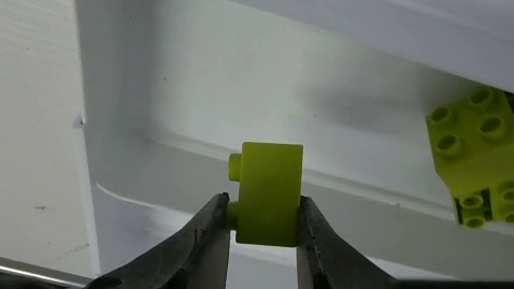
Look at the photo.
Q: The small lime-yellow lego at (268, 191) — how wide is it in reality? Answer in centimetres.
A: Around 2.0 centimetres
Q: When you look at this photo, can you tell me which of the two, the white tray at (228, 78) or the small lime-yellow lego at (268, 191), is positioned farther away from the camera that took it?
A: The white tray
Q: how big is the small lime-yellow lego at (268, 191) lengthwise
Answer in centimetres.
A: Around 3.3 centimetres
